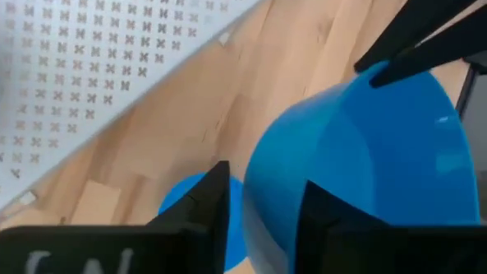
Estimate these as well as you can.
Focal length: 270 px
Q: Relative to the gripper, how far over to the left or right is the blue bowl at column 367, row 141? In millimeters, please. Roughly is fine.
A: 73 millimeters right
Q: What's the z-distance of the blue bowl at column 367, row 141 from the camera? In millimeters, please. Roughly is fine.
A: 156 millimeters
